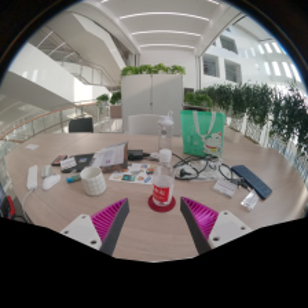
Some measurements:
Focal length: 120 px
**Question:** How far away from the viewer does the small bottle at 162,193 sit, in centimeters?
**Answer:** 30.4 centimeters.

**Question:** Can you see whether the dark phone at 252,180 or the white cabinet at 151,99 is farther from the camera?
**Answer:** The white cabinet.

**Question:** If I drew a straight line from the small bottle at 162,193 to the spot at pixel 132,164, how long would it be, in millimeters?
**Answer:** 302 millimeters.

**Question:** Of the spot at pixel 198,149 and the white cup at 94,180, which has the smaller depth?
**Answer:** The white cup at 94,180.

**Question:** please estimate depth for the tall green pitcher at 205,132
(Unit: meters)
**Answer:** 0.582 meters.

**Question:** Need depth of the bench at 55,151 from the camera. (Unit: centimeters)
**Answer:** 67.4 centimeters.

